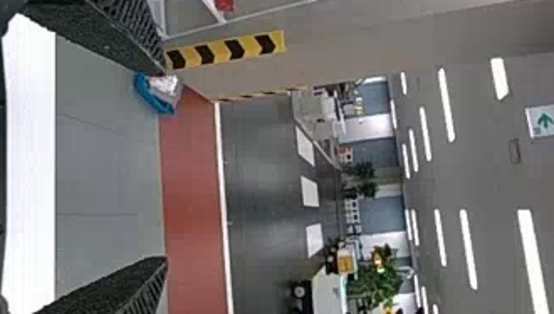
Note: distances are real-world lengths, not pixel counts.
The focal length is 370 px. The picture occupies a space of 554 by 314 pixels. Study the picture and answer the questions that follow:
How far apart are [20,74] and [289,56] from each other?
1.986 meters

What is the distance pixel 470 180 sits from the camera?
203.78 inches

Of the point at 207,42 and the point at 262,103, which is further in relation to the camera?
the point at 262,103

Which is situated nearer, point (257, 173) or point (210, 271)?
point (210, 271)

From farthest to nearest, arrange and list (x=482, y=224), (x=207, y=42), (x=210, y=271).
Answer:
(x=482, y=224)
(x=210, y=271)
(x=207, y=42)

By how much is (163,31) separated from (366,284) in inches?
302.09

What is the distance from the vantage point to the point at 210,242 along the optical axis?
9.001 feet

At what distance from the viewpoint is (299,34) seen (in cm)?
212.2

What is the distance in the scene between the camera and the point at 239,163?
3569mm

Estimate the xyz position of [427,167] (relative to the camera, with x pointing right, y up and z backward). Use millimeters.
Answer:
(3662, -244, -8563)

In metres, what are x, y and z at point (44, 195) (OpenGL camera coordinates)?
(-0.269, -0.045, -0.447)

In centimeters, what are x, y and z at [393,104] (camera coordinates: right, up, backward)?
(428.2, 190.6, -1304.3)

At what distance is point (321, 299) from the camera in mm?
4828

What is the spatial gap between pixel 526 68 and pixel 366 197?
34.490ft

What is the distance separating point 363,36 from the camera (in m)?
2.112

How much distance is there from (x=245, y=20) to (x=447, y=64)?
1.494 metres

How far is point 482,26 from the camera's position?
206.5cm

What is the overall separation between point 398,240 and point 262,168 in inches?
395.99

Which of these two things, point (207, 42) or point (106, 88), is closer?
point (106, 88)

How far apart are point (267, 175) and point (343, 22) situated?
270.9cm

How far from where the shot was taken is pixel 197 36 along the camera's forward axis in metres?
2.250

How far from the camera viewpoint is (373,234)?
42.908ft

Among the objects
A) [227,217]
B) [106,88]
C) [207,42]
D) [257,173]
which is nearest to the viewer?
[106,88]
